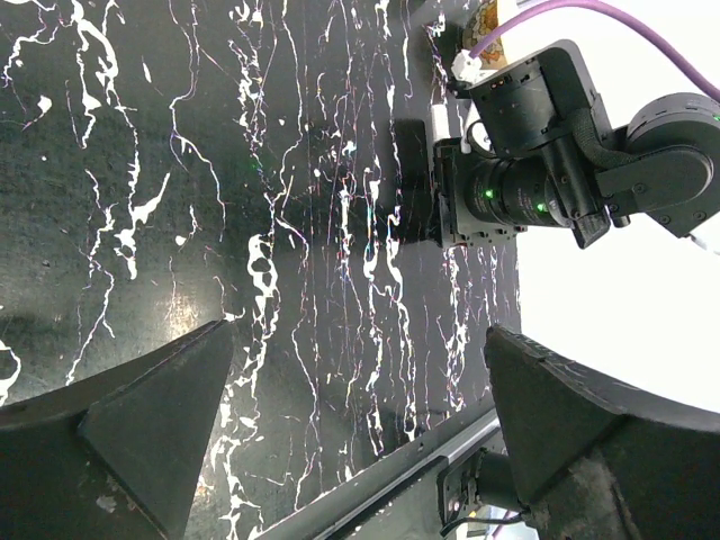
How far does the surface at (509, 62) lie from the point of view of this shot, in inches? about 22.8 inches
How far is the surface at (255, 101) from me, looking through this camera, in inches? about 12.1 inches
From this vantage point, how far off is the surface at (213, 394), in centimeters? about 13.2 centimeters
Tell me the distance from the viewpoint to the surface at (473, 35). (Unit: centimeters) about 58.7 centimeters
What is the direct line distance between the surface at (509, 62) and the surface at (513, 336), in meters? about 0.566 meters
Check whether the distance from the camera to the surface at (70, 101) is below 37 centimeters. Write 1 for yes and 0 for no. 1
